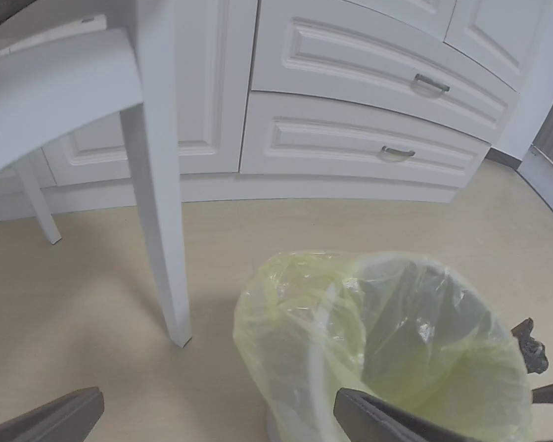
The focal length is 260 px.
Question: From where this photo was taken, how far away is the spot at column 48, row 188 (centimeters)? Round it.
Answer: 42 centimeters

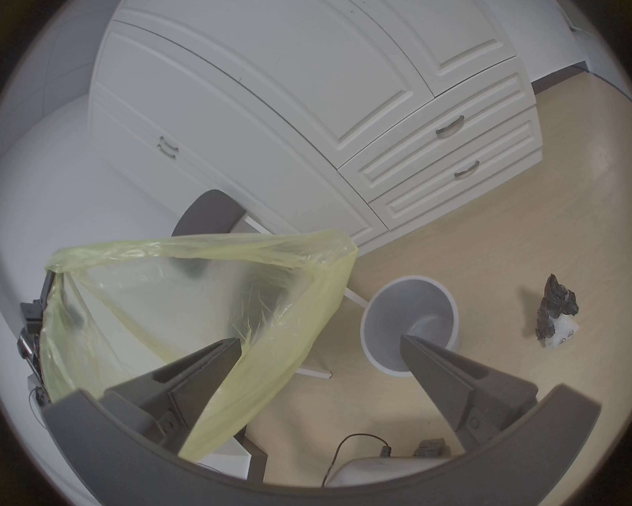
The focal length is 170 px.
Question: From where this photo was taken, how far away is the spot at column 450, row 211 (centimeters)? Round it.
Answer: 62 centimeters

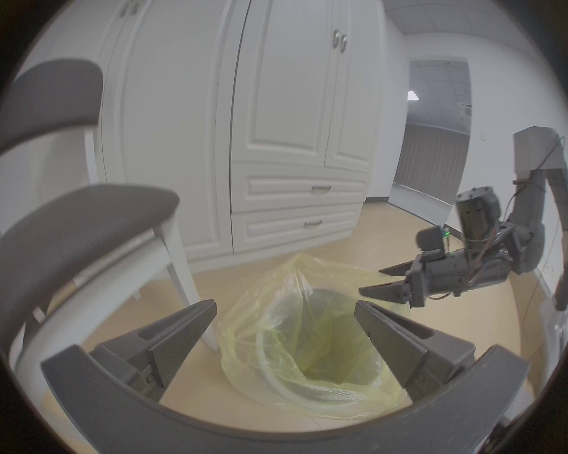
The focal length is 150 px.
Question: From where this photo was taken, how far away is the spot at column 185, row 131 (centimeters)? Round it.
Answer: 35 centimeters

